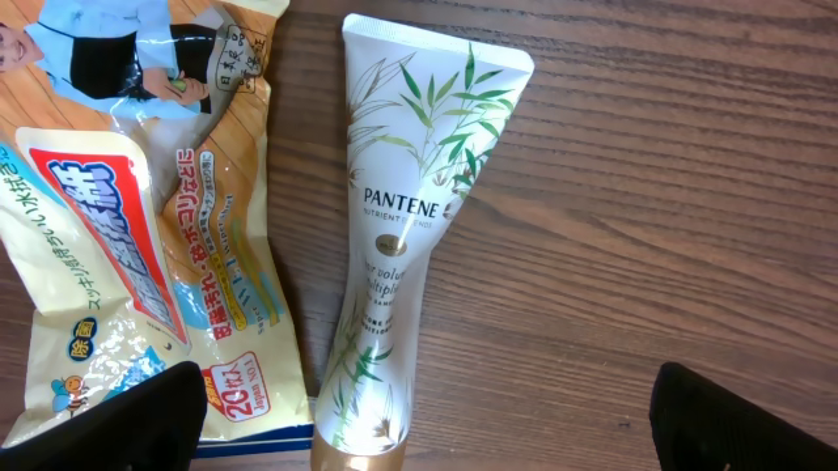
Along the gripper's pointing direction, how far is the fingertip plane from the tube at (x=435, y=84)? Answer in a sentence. That'd be 4.0 inches.
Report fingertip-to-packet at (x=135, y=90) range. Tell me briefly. Close to 5.2 inches.
